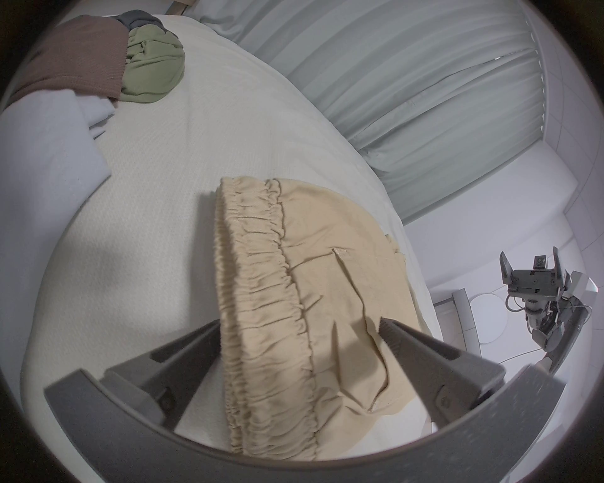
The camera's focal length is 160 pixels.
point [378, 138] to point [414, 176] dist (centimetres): 57.7
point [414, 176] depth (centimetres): 134.6
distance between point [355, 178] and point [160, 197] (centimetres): 46.9
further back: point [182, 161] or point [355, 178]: point [355, 178]
